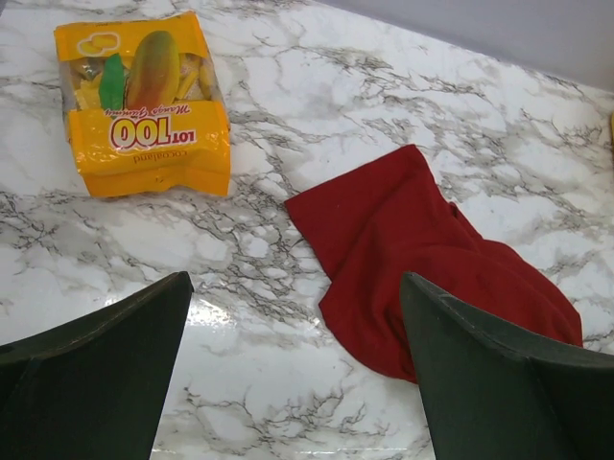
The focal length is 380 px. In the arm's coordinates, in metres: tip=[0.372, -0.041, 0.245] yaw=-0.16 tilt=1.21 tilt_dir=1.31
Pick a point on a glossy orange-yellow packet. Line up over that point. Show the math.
Glossy orange-yellow packet: at (146, 122)
Where the gripper would land: (240, 328)
Offset right in the image ≈ -0.095 m
Offset up in the image ≈ 0.163 m
Image right, in the arm's axes = (cos(yaw), sin(yaw)) = (cos(-0.16), sin(-0.16)) = (0.987, -0.159)
Image up, in the arm's axes = (-sin(yaw), cos(yaw)) = (0.159, 0.987)
Move = offset right × image right + offset up × image up = -0.095 × (0.987, -0.159) + 0.163 × (0.159, 0.987) = (-0.068, 0.176) m
New position = tip + move = (0.372, -0.041) + (-0.068, 0.176) = (0.304, 0.135) m
Distance to move = √((-0.068)² + 0.176²) = 0.189 m
Lined up before the move (within 0.02 m)? 0.189 ≥ 0.02, so no
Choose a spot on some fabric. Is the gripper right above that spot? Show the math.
Fabric: at (380, 222)
Where the gripper would land: (240, 328)
Offset right in the image ≈ 0.139 m
Offset up in the image ≈ 0.110 m
Image right, in the arm's axes = (cos(yaw), sin(yaw)) = (cos(-0.16), sin(-0.16)) = (0.987, -0.159)
Image up, in the arm's axes = (-sin(yaw), cos(yaw)) = (0.159, 0.987)
Move = offset right × image right + offset up × image up = 0.139 × (0.987, -0.159) + 0.110 × (0.159, 0.987) = (0.155, 0.086) m
New position = tip + move = (0.372, -0.041) + (0.155, 0.086) = (0.527, 0.045) m
Distance to move = √(0.155² + 0.086²) = 0.177 m
Lined up (within 0.02 m)? 0.177 ≥ 0.02, so no
